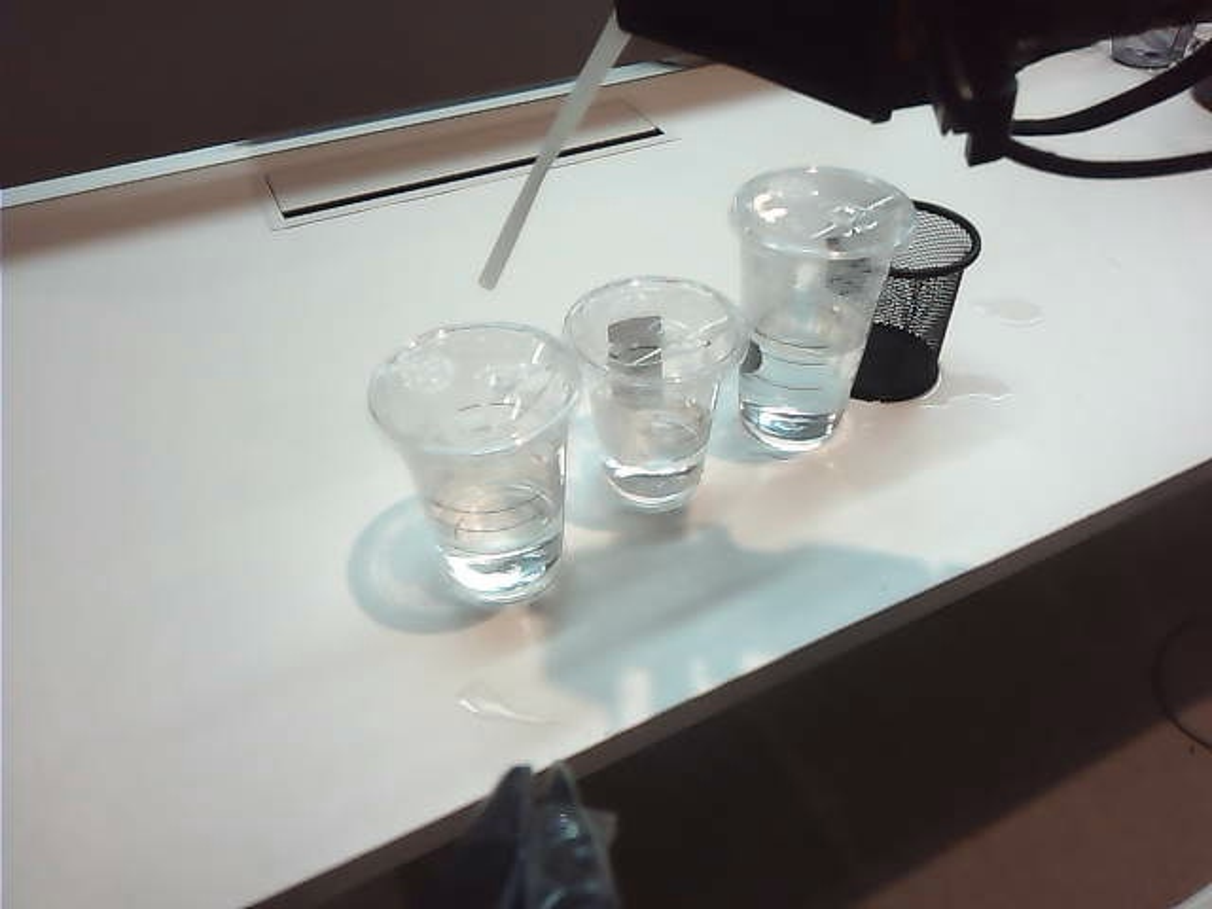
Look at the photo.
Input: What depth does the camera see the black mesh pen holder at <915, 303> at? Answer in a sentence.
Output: I'd say 514 mm.
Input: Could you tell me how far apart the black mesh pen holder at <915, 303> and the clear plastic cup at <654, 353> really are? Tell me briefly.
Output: Looks like 182 mm.
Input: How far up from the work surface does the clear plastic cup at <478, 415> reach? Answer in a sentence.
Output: It's 126 mm tall.
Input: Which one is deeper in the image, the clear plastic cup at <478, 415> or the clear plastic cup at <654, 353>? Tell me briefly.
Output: the clear plastic cup at <654, 353>
